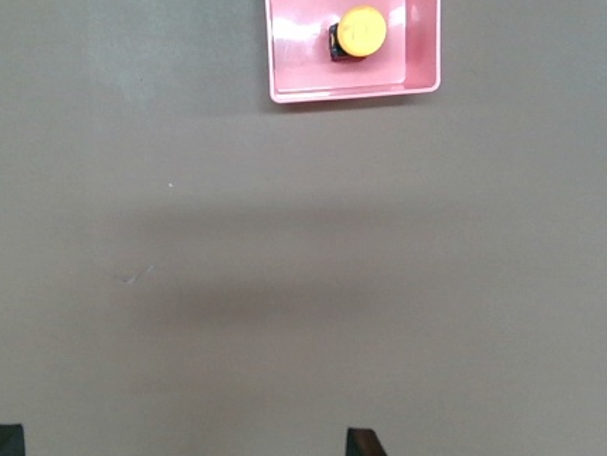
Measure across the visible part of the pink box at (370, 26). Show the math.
Physical span: about 15.4 cm
Opposite edges: (268, 35), (440, 21)
Span in the image = sqrt((440 - 268)^2 + (35 - 21)^2) = 173 px
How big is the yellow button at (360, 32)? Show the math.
Physical span: about 4.0 cm
Opposite edges: (344, 49), (380, 13)
Span in the image = sqrt((380 - 344)^2 + (49 - 13)^2) = 51 px
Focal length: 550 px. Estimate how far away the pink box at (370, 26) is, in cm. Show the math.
Depth = focal length * physical span / span in the image = 550 * 15.4 / 173 = 49.0 cm
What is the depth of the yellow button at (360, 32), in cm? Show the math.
Depth = focal length * physical span / span in the image = 550 * 4.0 / 51 = 43.1 cm
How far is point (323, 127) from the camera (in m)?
0.540
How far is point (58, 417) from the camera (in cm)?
62.0
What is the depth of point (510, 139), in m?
0.539
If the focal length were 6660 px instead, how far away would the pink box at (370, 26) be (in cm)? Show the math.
Depth = focal length * physical span / span in the image = 6660 * 15.4 / 173 = 592.9 cm
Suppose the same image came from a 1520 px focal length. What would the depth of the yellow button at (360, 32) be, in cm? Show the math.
Depth = focal length * physical span / span in the image = 1520 * 4.0 / 51 = 119.2 cm
